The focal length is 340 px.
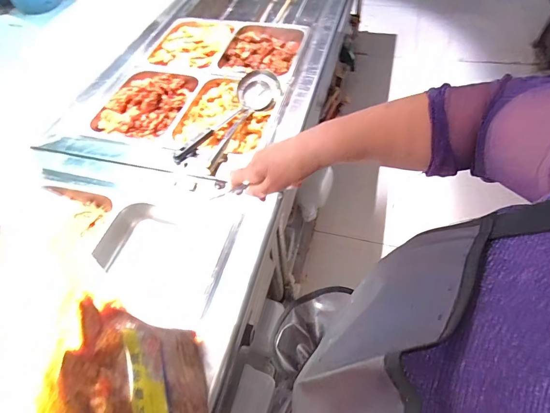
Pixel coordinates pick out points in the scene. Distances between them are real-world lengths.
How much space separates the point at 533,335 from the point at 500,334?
1.4cm

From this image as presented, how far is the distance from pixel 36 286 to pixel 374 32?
2.555 m

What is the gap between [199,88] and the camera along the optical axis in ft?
3.325

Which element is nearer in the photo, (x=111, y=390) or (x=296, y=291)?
(x=111, y=390)

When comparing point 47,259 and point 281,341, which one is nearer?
point 281,341

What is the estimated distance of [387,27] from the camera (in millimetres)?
2460

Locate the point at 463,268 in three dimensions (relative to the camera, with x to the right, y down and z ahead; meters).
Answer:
(0.117, 0.038, 0.207)

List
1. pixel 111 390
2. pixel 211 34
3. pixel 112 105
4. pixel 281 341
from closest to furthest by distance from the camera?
1. pixel 111 390
2. pixel 281 341
3. pixel 112 105
4. pixel 211 34

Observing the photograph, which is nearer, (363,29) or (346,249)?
(346,249)

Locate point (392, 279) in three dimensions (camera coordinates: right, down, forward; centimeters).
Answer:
(7.9, 5.0, 22.7)

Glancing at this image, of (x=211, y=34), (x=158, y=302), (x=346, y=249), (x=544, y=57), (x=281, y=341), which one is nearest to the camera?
(x=281, y=341)

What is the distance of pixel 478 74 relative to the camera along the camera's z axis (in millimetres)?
2273

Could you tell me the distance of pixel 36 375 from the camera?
0.607 metres

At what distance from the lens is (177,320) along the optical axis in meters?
0.718

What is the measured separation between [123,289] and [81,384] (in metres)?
0.454

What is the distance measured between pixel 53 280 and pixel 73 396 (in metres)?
0.523

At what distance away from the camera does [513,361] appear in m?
0.164

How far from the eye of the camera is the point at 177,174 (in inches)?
30.64

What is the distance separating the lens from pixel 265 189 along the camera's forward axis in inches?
17.65

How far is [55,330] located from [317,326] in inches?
20.83

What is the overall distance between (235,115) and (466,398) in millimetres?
842

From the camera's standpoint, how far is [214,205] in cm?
75.2

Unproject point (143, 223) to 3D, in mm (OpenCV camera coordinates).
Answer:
(-296, 38, 758)
